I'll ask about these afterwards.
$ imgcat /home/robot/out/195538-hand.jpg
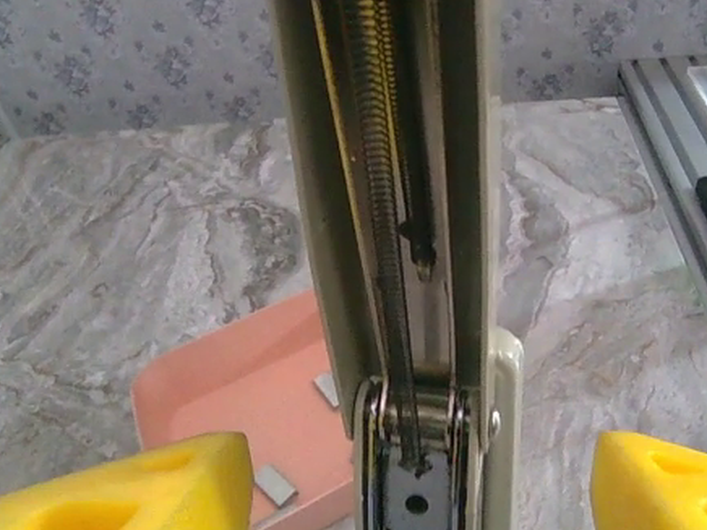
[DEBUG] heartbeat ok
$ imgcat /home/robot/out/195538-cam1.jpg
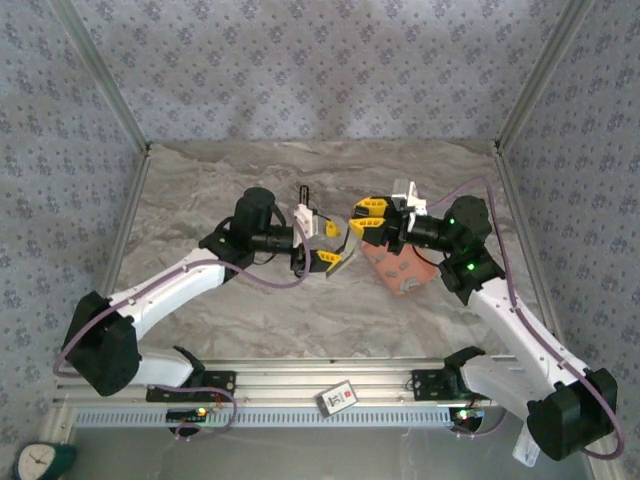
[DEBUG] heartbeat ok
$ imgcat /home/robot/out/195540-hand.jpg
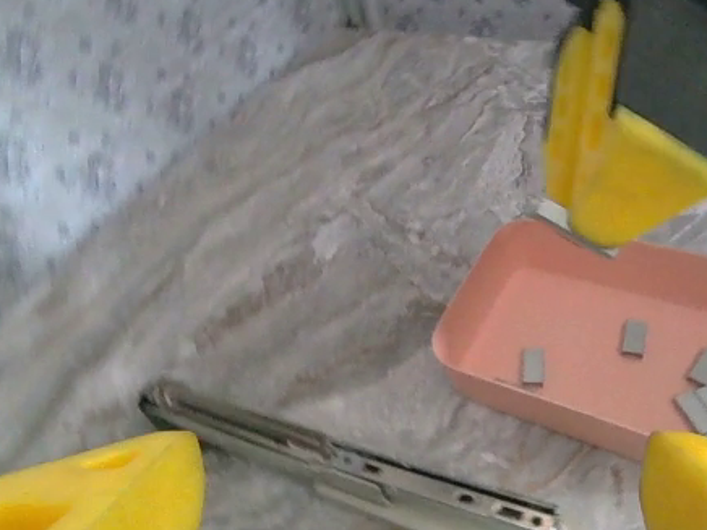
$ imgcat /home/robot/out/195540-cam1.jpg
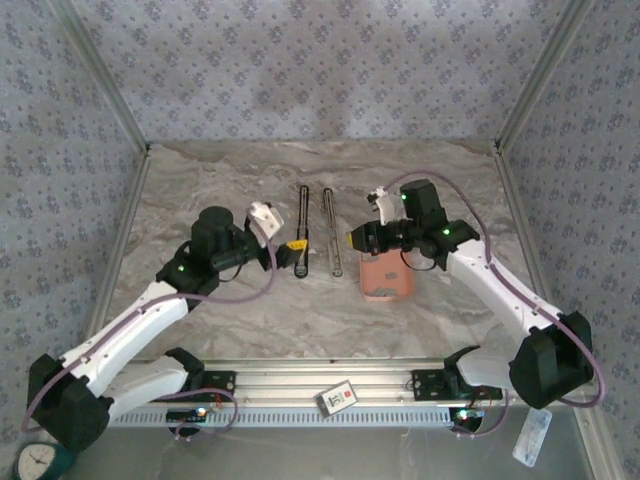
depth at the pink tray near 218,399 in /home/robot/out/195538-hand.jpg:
16.3 in
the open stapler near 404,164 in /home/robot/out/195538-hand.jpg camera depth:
3.0 in
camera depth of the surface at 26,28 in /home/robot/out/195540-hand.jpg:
21.8 in
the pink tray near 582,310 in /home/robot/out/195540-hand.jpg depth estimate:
16.5 in
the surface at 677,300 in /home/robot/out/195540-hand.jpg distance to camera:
15.8 in
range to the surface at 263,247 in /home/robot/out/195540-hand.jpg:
21.9 in
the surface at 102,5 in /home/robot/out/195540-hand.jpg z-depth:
23.7 in
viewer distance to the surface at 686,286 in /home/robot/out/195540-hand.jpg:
15.3 in
